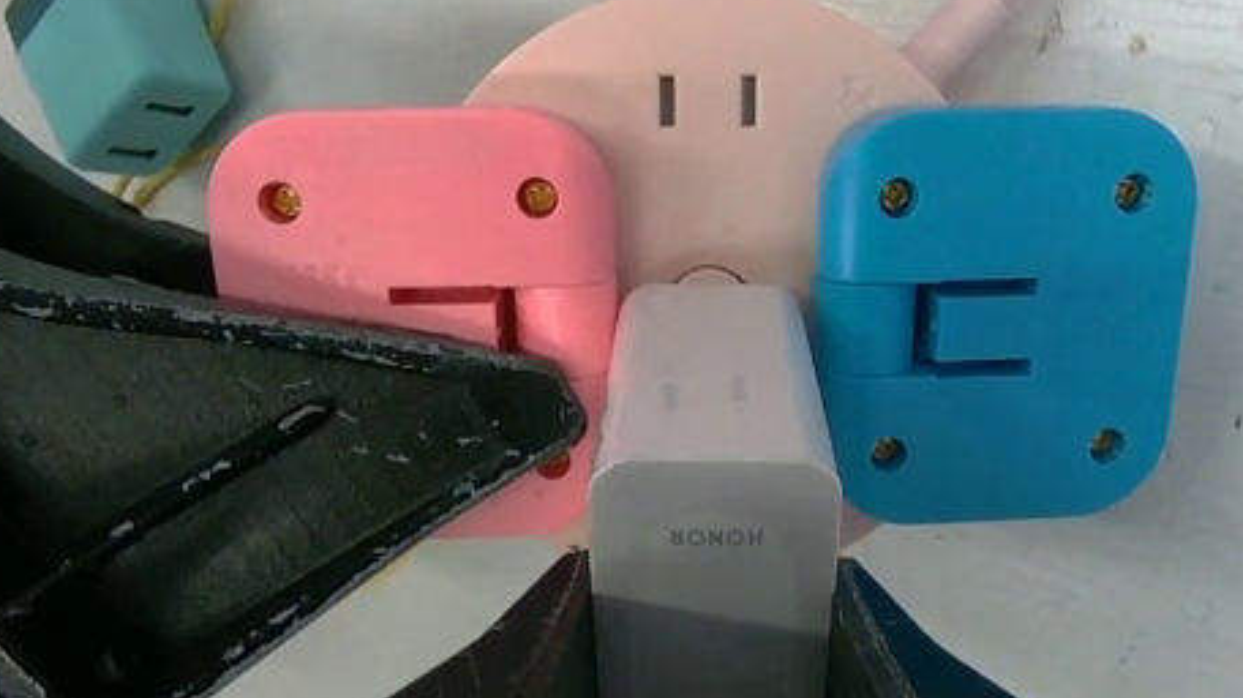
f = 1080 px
- In the picture, would the pink plug adapter near (462, 224) be moved right or left to get to the blue adapter near (1007, 246)?
= right
- Keeping the pink plug adapter near (462, 224) where it is, which way must the blue plug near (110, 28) be moved to reach it, right or left?
= right
- quick one: in the image, would the pink plug adapter near (462, 224) go down or up to get to the blue plug?
= up
- From what you can see, is the blue adapter near (1007, 246) narrow enough to fit between fingers opened to 0.09 m? Return a boolean.
= True
- Considering only the vertical axis of the image, is the blue adapter near (1007, 246) down or up from the blue plug?
= down
- Depth check: is the blue adapter near (1007, 246) closer to or farther from the camera than the blue plug is? Answer closer or farther.
= closer
- The blue plug is where the pink plug adapter near (462, 224) needs to go. Does it have to move closer to the camera or farther from the camera?
= farther
